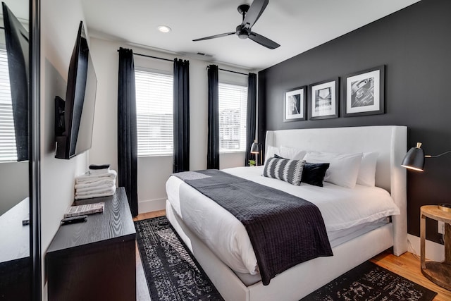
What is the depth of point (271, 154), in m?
3.576
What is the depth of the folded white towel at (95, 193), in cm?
204.1
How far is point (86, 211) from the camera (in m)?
1.598
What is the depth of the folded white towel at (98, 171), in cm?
216.6
